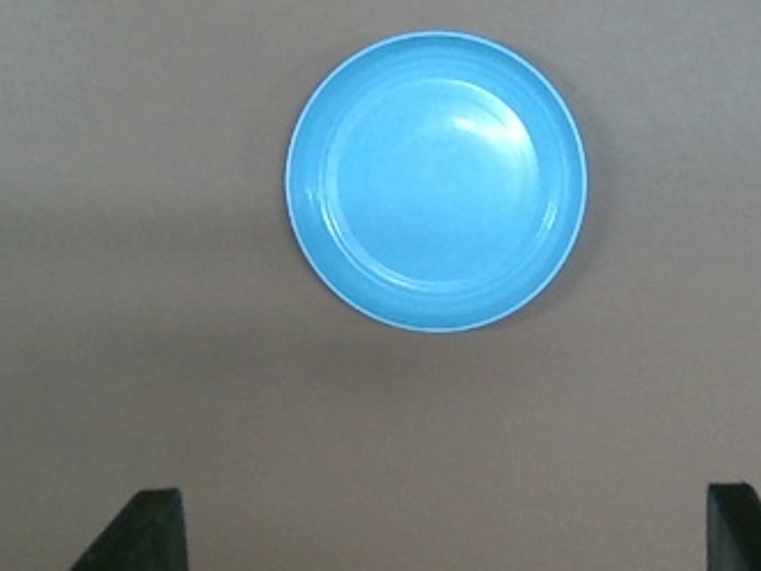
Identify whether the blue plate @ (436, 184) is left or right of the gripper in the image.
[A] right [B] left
B

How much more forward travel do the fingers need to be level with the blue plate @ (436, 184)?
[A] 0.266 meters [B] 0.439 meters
B

